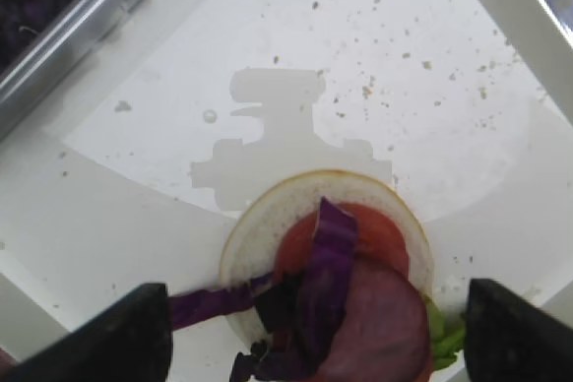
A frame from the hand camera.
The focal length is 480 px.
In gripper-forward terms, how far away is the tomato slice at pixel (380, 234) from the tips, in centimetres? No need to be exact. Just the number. 8
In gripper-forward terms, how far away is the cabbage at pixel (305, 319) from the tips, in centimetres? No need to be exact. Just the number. 5
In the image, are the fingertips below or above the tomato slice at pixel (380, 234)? Below
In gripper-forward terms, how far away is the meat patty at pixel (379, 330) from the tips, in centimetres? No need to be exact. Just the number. 6
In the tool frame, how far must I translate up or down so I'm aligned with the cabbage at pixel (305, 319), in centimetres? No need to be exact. down 4
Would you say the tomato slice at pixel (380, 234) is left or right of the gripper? right
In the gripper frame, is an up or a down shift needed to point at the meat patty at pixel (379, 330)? down
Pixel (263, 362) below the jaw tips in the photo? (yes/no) Yes
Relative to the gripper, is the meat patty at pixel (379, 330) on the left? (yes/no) No
